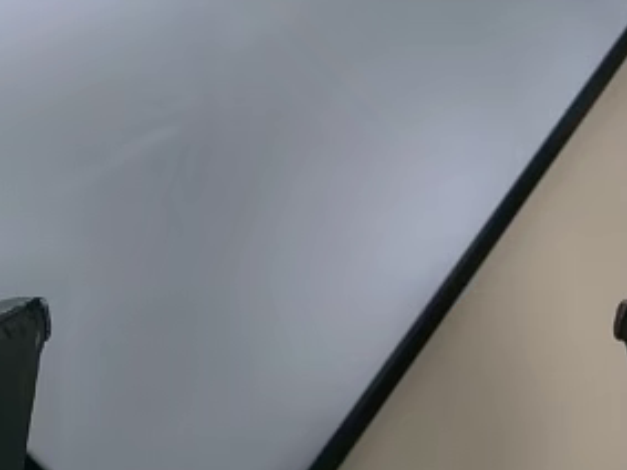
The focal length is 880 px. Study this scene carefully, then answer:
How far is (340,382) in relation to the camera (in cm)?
14.6

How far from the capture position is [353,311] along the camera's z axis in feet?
0.490

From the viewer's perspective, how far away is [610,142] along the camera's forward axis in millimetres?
181

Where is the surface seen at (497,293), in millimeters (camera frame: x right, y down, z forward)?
(33, 11, 160)

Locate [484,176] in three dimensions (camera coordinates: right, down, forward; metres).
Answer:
(0.032, -0.011, 0.169)

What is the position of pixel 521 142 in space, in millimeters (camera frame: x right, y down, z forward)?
(41, -18, 175)

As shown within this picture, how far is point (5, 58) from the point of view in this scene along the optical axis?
12.3cm

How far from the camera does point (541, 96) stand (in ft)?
0.589

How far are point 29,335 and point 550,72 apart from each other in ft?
0.411

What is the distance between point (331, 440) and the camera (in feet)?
0.470

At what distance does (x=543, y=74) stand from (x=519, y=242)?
3.8 centimetres

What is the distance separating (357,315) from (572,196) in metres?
0.053

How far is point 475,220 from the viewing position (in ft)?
0.546

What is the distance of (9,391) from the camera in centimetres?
8.9

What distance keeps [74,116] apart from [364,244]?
5.4 centimetres

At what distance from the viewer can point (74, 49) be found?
129 millimetres

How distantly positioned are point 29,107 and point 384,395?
0.074m
